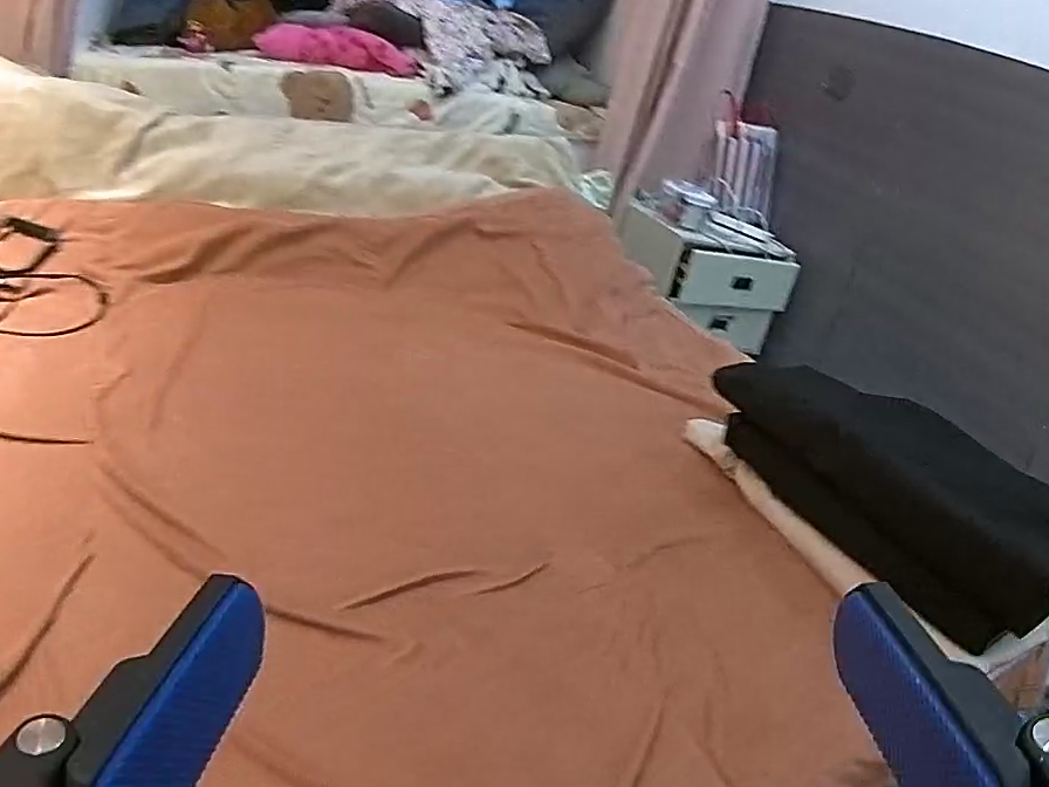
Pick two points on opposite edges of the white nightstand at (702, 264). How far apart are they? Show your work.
Real size ≈ 48.1 cm
Endpoints: (623, 220), (781, 308)
Size in pixels = √((781 - 623)² + (308 - 220)²) = 181 px
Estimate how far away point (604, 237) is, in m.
1.103
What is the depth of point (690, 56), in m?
1.732
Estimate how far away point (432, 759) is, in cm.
36.1
